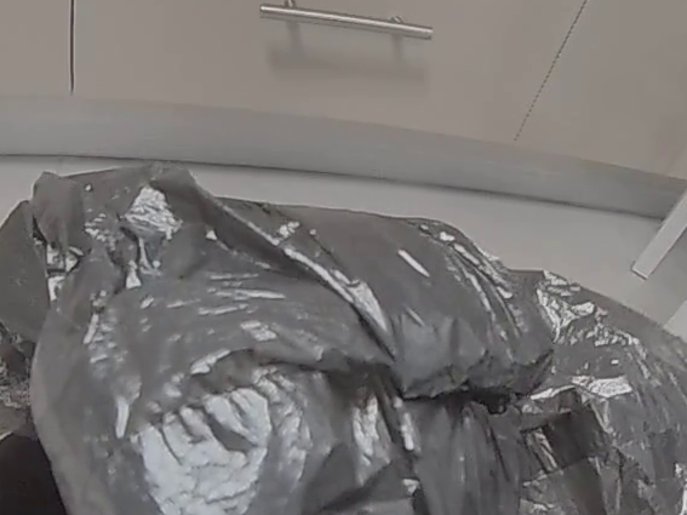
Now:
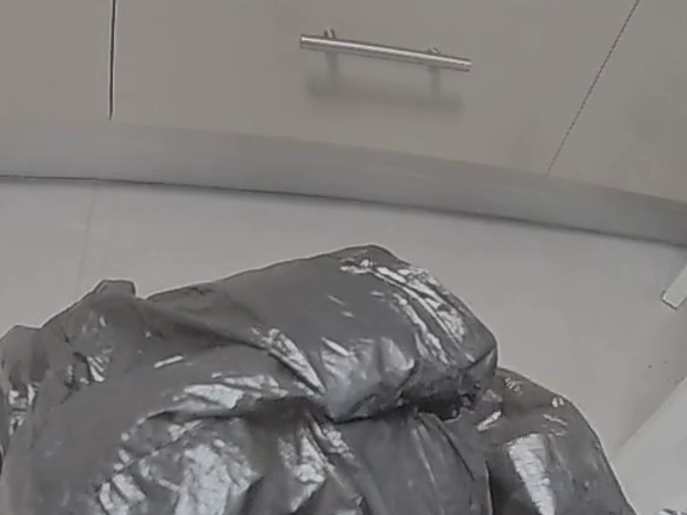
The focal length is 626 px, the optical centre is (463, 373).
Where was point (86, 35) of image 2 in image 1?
[47, 10]
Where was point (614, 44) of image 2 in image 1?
[579, 12]
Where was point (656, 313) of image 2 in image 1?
[625, 283]
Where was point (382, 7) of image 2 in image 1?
out of view
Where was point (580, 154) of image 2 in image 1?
[547, 123]
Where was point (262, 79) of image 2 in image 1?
[224, 50]
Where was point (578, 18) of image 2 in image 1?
out of view
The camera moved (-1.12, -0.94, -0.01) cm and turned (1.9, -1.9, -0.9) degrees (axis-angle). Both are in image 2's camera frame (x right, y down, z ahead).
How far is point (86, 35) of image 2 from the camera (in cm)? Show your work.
Same point in image 1: (47, 10)
Lens distortion: too large to triangulate
Depth by eye ~ 42.3 cm
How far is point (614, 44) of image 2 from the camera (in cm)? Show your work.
Same point in image 1: (579, 12)
Lens distortion: too large to triangulate
Depth by eye ~ 56.9 cm
